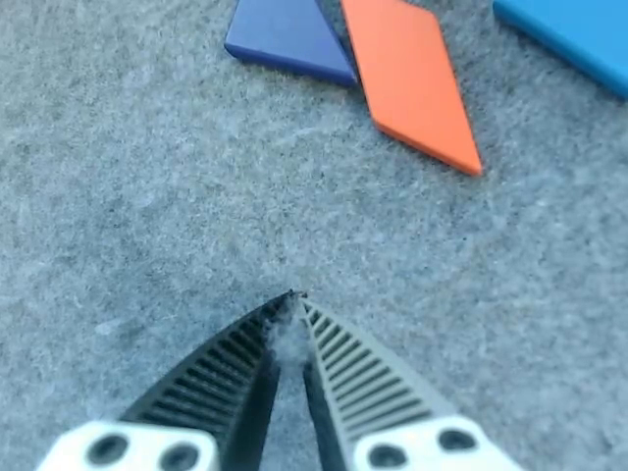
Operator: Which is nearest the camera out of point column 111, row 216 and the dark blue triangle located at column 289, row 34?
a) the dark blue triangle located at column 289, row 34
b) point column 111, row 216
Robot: a
